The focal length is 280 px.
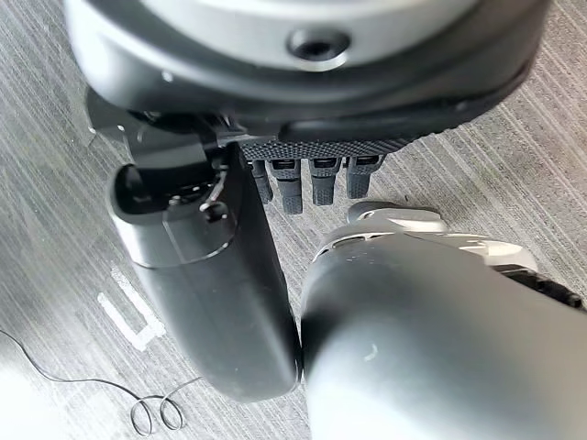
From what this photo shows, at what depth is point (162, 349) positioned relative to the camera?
737 mm

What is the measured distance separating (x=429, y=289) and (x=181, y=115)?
110 mm

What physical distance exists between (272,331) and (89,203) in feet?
2.74

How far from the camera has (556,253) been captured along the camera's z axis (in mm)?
522

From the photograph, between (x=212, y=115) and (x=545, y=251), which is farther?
(x=545, y=251)

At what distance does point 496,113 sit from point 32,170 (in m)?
1.15

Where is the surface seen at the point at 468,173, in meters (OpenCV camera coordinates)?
(0.338, -0.108, 0.534)

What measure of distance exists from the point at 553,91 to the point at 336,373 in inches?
26.13

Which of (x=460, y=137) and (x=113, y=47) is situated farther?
(x=460, y=137)

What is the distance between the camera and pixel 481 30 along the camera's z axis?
4.5 cm

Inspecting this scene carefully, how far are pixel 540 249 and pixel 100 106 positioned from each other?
27.48 inches

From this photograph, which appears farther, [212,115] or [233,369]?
[233,369]

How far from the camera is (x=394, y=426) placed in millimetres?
83

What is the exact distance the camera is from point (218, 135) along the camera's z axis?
6.7 centimetres

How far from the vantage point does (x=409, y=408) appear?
8.4 centimetres

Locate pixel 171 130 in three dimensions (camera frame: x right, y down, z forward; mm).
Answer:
(-27, -22, 62)

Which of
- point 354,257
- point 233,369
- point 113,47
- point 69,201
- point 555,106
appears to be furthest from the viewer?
point 69,201

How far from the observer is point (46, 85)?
2.335 feet

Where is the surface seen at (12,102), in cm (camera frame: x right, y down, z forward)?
(-79.3, -36.0, 76.7)

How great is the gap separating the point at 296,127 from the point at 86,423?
1274 millimetres

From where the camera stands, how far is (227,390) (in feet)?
0.33

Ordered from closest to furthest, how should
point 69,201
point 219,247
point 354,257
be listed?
point 219,247, point 354,257, point 69,201

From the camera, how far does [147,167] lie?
6.6cm
